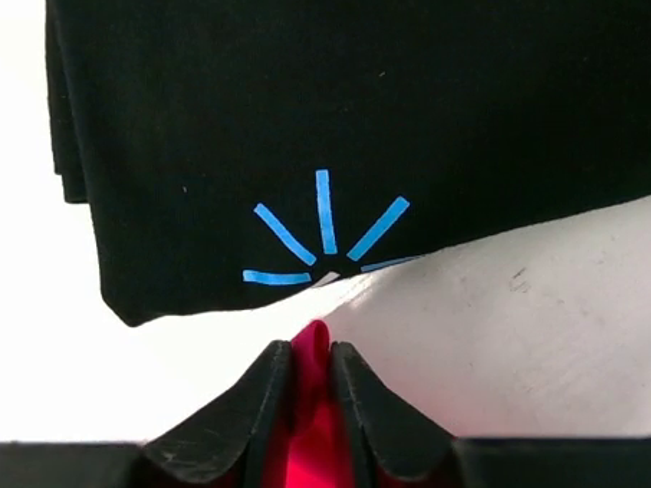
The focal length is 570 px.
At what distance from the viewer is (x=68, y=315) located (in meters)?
0.18

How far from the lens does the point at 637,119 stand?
0.12 meters

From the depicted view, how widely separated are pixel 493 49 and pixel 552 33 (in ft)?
0.04

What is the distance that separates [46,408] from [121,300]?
0.202 feet

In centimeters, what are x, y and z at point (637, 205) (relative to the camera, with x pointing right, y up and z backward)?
(7.8, 0.9, -14.4)

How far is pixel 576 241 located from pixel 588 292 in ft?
0.04

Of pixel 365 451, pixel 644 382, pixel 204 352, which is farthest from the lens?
pixel 204 352

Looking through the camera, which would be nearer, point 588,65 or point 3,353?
point 588,65

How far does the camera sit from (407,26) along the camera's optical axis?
0.12 meters

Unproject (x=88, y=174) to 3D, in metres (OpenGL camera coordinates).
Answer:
(-0.063, 0.019, -0.150)

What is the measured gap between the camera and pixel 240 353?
6.56 inches

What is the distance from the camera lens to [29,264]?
0.18 meters

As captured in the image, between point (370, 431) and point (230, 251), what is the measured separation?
0.07 meters

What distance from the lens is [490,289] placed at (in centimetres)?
15.1

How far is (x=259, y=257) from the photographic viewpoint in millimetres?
144

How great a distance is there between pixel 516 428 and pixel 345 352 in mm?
57

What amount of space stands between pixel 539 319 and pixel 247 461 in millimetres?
102

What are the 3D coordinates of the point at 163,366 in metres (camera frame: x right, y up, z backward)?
(-0.050, -0.038, -0.172)

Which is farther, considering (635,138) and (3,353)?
(3,353)

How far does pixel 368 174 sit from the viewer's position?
131mm

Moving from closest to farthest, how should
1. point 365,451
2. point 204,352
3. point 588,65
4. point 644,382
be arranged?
point 365,451
point 588,65
point 644,382
point 204,352

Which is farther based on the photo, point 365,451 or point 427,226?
point 427,226

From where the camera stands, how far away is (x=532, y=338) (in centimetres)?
14.9
